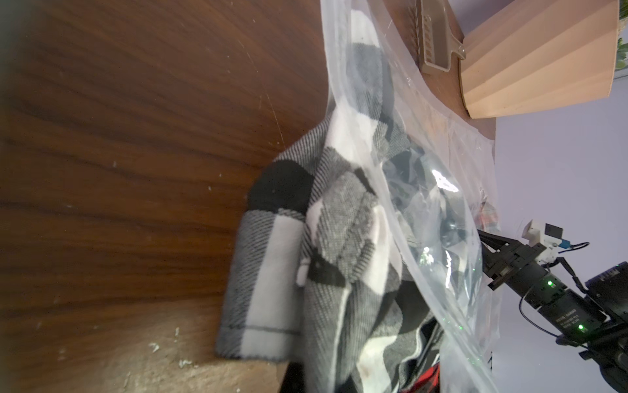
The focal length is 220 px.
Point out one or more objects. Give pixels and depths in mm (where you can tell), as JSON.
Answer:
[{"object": "shirt", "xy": [306, 254], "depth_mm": 77}, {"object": "bare table", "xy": [136, 136], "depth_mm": 108}, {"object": "bag", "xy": [442, 238]}]

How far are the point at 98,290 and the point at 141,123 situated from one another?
7.6 centimetres

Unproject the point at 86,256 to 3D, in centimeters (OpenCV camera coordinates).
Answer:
(-10.0, 2.2, 9.7)

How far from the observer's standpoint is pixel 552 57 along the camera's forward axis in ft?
1.033

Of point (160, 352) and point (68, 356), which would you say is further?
point (160, 352)

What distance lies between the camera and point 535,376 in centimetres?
56.1

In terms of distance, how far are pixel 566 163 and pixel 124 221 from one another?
86.5 cm

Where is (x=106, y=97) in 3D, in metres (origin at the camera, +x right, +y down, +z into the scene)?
(-0.095, -0.045, 0.101)

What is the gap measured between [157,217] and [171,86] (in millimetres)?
66

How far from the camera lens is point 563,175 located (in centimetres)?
55.8

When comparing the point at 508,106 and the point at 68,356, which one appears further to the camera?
the point at 508,106

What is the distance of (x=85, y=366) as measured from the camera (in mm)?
96

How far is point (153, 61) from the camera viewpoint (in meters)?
0.113

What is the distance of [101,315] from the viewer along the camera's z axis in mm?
100

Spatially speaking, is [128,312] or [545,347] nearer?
[128,312]

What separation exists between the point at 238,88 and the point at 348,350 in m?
0.147

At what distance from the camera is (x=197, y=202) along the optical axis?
12.6 centimetres

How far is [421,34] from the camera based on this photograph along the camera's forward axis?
11.50 inches
